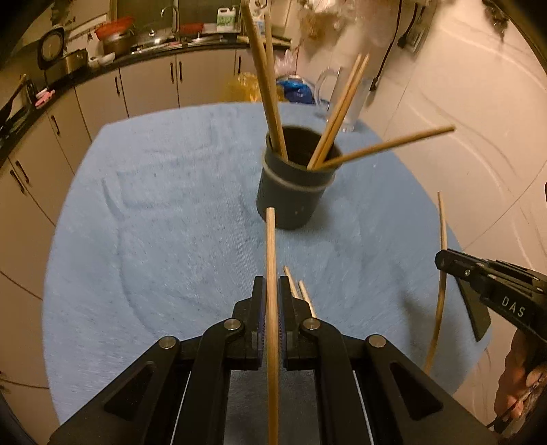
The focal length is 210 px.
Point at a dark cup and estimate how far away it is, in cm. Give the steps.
Location: (291, 189)
Edges: (261, 173), (329, 183)
Span in pixels = sqrt((329 - 261)^2 + (183 - 173)^2) = 69 px
Physical span: about 7.1 cm
Distance = focal length * physical span / span in pixels = 210 * 7.1 / 69 = 21.6 cm
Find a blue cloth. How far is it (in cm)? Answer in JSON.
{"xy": [158, 246], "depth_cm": 21.3}
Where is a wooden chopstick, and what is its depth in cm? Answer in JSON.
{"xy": [422, 135], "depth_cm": 10.8}
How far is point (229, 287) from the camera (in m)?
0.203
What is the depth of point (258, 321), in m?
0.081
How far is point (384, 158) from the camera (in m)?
0.405
